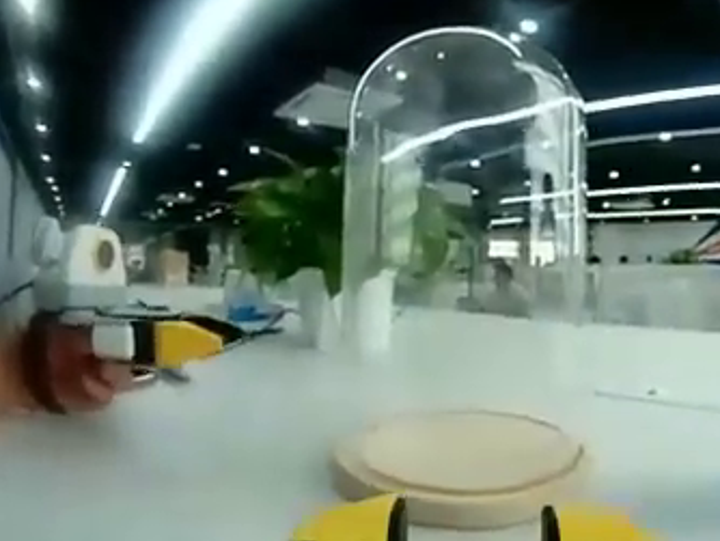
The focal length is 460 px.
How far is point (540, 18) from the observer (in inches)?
108.08

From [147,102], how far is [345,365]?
4638mm

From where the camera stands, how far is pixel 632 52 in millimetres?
2831

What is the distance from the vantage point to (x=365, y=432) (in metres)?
0.300

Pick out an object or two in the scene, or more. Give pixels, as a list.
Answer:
- tall clear glass dome cover (462, 173)

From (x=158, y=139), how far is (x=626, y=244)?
5.746 m

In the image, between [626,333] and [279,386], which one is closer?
[279,386]

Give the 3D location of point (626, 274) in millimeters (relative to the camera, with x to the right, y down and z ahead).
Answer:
(691, 9, 1049)

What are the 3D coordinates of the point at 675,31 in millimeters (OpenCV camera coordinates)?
(2169, -1825, 2404)

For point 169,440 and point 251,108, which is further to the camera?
point 251,108

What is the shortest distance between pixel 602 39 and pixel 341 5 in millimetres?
1981

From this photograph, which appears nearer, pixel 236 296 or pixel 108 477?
pixel 108 477

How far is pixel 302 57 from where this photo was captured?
367.0 centimetres

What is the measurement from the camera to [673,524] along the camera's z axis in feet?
0.519

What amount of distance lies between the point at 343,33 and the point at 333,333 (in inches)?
127.77

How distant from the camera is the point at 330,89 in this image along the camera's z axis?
405.0cm

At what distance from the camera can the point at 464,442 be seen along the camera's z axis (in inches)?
10.84

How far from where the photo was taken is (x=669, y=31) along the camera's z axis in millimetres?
2433
